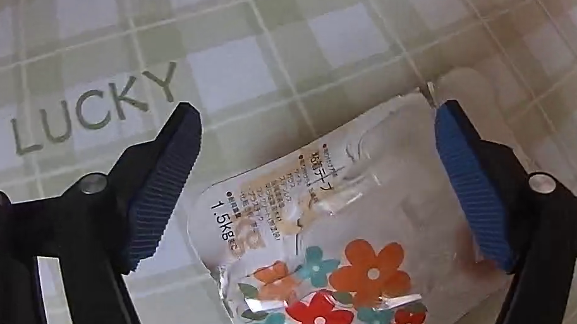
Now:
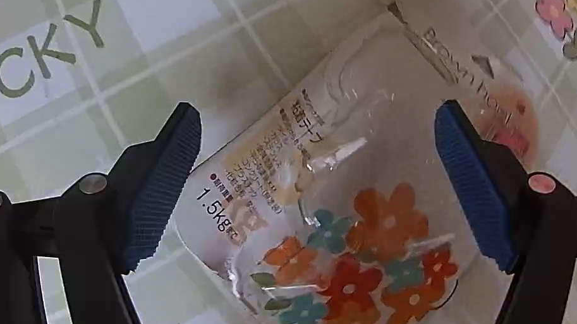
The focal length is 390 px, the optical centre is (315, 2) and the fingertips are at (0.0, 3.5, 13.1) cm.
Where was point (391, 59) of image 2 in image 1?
[411, 133]
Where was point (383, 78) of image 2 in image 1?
[398, 147]
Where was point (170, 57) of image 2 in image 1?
[229, 119]
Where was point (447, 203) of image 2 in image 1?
[435, 270]
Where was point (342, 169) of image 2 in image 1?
[341, 217]
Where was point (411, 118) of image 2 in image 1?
[414, 186]
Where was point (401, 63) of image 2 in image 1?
[419, 137]
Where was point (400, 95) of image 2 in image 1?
[409, 164]
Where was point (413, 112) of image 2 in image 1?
[417, 181]
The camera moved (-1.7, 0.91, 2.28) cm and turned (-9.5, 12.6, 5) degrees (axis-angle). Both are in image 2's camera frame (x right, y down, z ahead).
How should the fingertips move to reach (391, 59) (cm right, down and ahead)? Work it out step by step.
Match in image 1: (411, 133)
Lens distortion: too large to triangulate
Estimated depth: about 15.7 cm
Right of the camera = (x - centre x) * depth / focal length = (391 - 315) * 15.7 / 390 = 3.1 cm
Down from the camera = (y - centre y) * depth / focal length = (59 - 2) * 15.7 / 390 = 2.3 cm
From the fingertips = (right, down, depth) - fingertips = (3.1, 2.3, 15.7) - (0.0, 3.5, 13.1) = (3.1, -1.2, 2.6) cm
Between the fingers? no
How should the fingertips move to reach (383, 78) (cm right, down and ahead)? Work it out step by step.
Match in image 1: (398, 147)
Lens distortion: too large to triangulate
Estimated depth: about 15.2 cm
Right of the camera: about 2.8 cm
Down from the camera: about 3.0 cm
From the fingertips = (right, down, depth) - fingertips = (2.8, 3.0, 15.2) - (0.0, 3.5, 13.1) = (2.8, -0.5, 2.1) cm
Between the fingers? no
